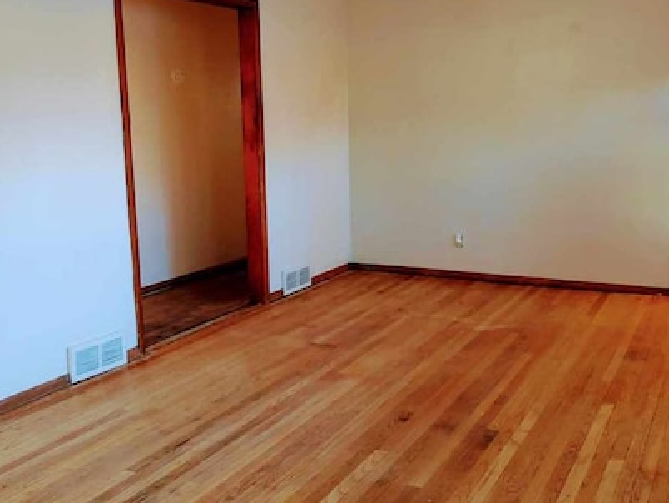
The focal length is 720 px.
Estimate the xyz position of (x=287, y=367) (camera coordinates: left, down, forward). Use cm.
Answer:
(25, 61, 386)

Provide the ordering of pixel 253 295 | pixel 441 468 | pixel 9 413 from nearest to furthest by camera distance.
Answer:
pixel 441 468 < pixel 9 413 < pixel 253 295

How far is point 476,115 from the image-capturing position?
5.45 meters

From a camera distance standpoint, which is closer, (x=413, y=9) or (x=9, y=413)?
(x=9, y=413)

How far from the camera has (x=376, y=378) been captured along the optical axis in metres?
3.63

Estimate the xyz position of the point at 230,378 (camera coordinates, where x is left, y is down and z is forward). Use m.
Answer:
(0.52, 0.65, 3.73)

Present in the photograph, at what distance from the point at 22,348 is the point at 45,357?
5.6 inches

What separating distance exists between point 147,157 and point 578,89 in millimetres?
3238

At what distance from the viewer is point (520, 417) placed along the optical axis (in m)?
3.11

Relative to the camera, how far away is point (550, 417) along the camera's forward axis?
3100mm

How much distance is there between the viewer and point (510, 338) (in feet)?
13.7

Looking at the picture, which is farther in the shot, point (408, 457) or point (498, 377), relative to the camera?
point (498, 377)

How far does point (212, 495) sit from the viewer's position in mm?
2605

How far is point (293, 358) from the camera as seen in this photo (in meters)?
3.99

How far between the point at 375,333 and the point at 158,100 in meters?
2.60

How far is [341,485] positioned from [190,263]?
3630 millimetres

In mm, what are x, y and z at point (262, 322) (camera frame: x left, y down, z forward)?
(462, 454, 4702)

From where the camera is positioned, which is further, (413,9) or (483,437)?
(413,9)

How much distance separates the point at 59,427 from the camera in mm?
3235

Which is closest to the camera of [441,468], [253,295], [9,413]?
[441,468]

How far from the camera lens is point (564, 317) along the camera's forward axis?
4.57m

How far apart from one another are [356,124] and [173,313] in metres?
2.20

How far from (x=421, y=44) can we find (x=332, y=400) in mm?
3250
